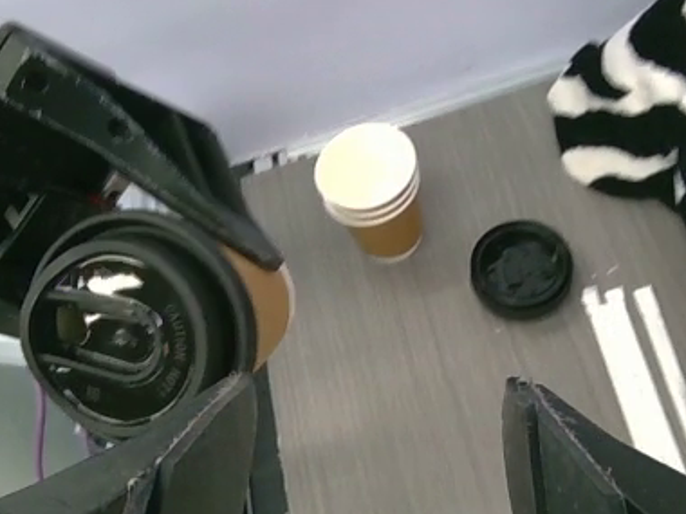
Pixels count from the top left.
> What's the z-distance of the spot at (166,296) from the camera?
(A) 6 centimetres
(B) 24 centimetres
(C) 12 centimetres
(D) 3 centimetres
B
> Range to the spot at (416,56)?
(A) 157 centimetres
(B) 112 centimetres
(C) 80 centimetres
C
> distance from camera to the spot at (567,213)?
(A) 67 centimetres
(B) 34 centimetres
(C) 8 centimetres
(D) 17 centimetres
A
> Could you estimate how far the spot at (674,424) is from the camera?
(A) 31 centimetres
(B) 54 centimetres
(C) 96 centimetres
B
> Now find how far the spot at (26,165) is from the spot at (228,374).
(A) 12 centimetres
(B) 8 centimetres
(C) 18 centimetres
A
> Estimate the extra distance from the camera to the spot at (26,165) compared with the spot at (228,374).
(A) 8 centimetres
(B) 37 centimetres
(C) 4 centimetres
(D) 18 centimetres
C
> Looking at this photo, what's the depth of the spot at (67,305)?
(A) 26 centimetres
(B) 10 centimetres
(C) 16 centimetres
(D) 6 centimetres
A
> How far apart, point to point, are the spot at (567,213) and the spot at (674,424)?
(A) 46 centimetres
(B) 22 centimetres
(C) 11 centimetres
B
